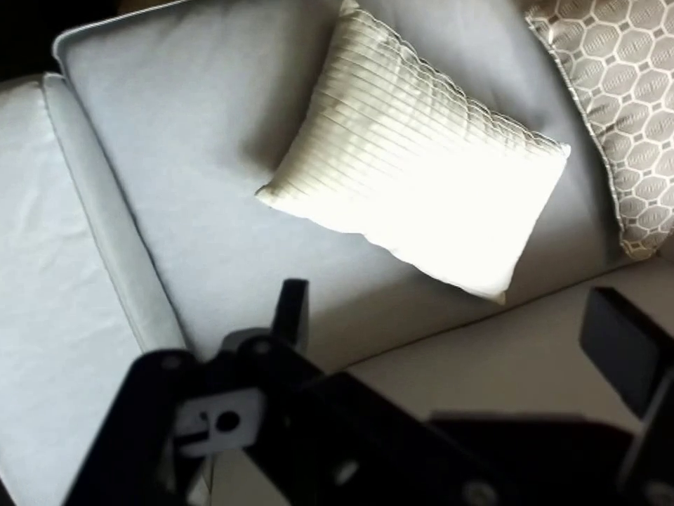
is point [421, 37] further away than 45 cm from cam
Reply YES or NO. YES
